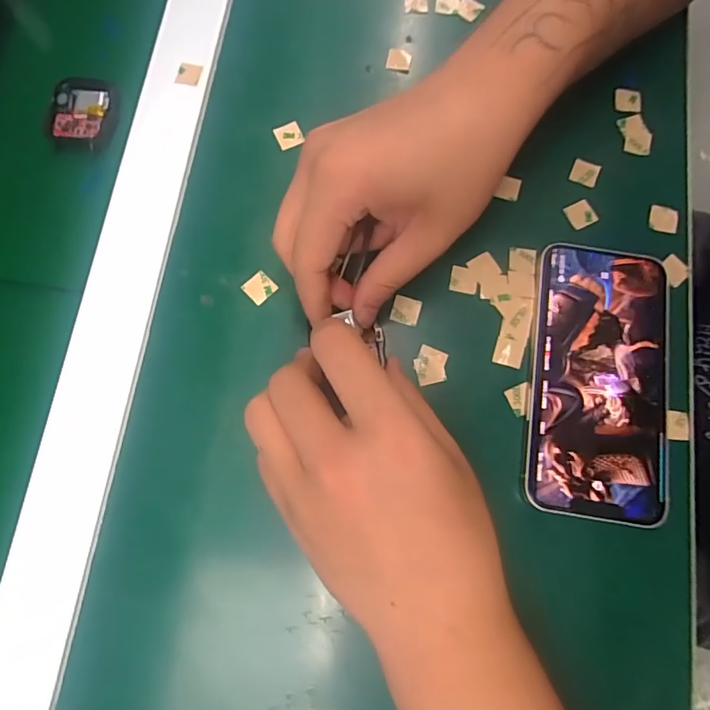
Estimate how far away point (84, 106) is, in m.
0.288
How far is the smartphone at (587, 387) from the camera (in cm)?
25.6
